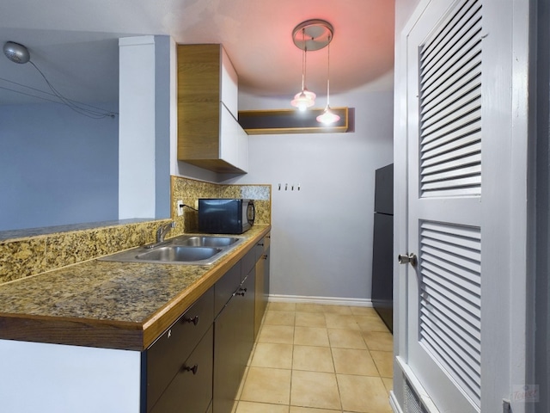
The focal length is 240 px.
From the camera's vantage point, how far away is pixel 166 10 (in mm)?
1487

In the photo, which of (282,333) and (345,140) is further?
(345,140)

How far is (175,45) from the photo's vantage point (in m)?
1.83

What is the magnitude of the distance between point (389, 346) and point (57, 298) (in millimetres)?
2240

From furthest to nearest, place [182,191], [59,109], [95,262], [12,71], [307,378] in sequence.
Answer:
[59,109], [12,71], [182,191], [307,378], [95,262]

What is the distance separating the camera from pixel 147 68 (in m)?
1.76

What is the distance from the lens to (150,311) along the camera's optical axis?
1.96 feet

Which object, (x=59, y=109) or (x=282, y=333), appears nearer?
(x=282, y=333)

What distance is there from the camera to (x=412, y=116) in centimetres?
115

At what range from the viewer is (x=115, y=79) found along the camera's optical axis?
2.44 meters

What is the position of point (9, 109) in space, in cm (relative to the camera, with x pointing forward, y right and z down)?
(307, -342, -124)

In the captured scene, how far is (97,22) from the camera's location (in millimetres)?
1595

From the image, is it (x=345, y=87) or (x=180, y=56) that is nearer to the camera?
(x=180, y=56)

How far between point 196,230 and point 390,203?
178 centimetres

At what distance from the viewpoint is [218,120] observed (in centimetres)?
184

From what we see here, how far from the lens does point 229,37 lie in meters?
1.75

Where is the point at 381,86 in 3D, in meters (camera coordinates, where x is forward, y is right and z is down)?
(2.52, 1.13, -1.27)

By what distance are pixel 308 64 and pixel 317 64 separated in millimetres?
75

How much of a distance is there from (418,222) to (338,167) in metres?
1.70

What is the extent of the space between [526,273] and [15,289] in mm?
1391

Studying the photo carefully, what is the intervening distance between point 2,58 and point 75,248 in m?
2.42

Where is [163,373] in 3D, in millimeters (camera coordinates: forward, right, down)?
(631, -294, 442)

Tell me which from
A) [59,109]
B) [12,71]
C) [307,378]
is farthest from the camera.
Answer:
[59,109]
